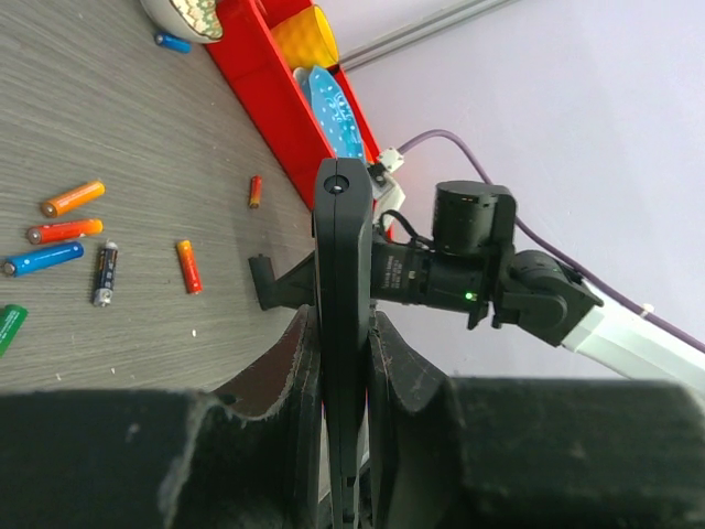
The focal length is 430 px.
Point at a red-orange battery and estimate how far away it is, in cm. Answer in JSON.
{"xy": [184, 248], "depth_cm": 34.5}
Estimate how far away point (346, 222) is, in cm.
9.1
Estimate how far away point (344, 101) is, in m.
0.734
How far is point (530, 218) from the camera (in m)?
0.798
